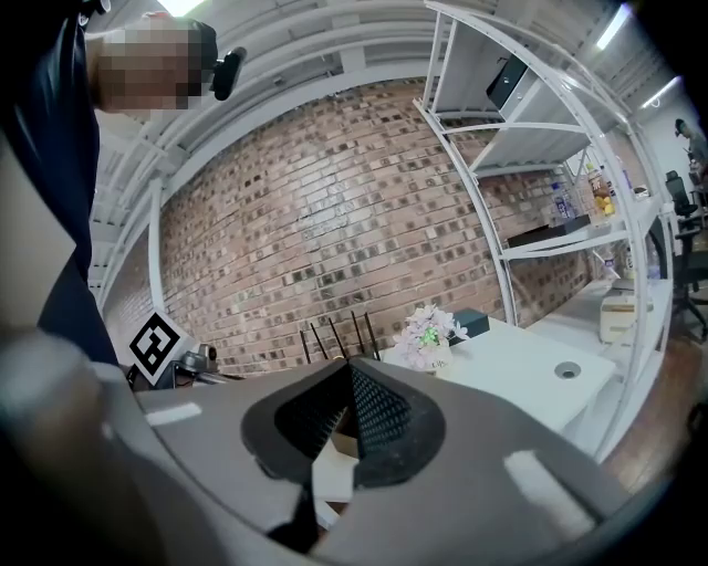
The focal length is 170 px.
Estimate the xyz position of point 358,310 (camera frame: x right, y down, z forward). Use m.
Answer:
(0.036, 0.141, 0.760)

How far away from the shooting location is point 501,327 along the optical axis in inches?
19.59

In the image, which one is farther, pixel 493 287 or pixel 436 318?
pixel 493 287

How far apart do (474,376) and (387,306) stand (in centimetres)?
44.3

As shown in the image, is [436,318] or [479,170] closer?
[436,318]

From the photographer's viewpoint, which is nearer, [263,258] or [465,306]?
[465,306]

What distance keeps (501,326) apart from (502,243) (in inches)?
16.58

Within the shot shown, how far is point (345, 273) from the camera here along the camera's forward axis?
0.769 meters

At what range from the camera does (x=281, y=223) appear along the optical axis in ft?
2.689

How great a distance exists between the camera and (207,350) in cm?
16.6

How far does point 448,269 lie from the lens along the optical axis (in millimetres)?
696

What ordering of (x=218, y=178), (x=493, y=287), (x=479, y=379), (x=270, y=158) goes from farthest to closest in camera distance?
(x=218, y=178) → (x=270, y=158) → (x=493, y=287) → (x=479, y=379)

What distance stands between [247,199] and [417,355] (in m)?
1.151

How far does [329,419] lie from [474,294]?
0.835 m

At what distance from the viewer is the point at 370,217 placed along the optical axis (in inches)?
29.57

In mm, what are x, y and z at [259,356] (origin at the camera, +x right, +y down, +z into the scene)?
(-529, 445, 846)

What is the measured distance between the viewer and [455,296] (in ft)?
2.267

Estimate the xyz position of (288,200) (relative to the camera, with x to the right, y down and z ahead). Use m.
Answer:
(-0.336, -0.422, 0.814)

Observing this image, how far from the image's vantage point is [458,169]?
2.087 feet

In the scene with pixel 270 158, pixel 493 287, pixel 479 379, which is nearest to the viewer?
pixel 479 379

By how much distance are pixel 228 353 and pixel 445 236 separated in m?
1.412

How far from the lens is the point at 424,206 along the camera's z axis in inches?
27.99

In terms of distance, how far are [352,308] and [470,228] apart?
2.238ft
